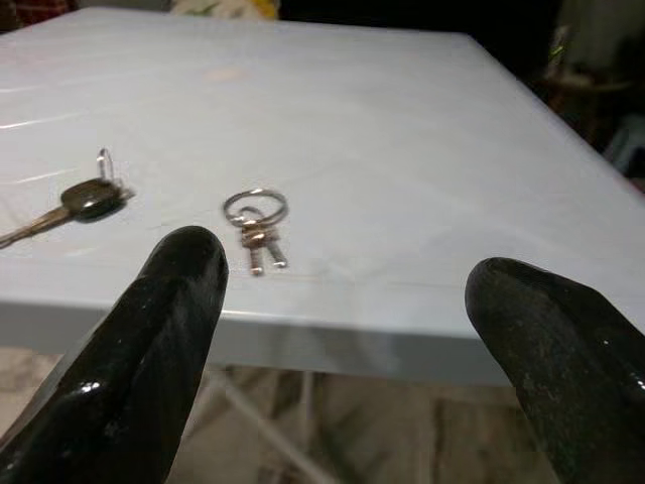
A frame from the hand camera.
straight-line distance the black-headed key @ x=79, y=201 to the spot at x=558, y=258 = 306 millimetres.
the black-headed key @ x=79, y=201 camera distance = 267 millimetres.
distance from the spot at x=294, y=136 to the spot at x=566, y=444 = 343 millimetres.
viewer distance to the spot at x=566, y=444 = 70 millimetres.
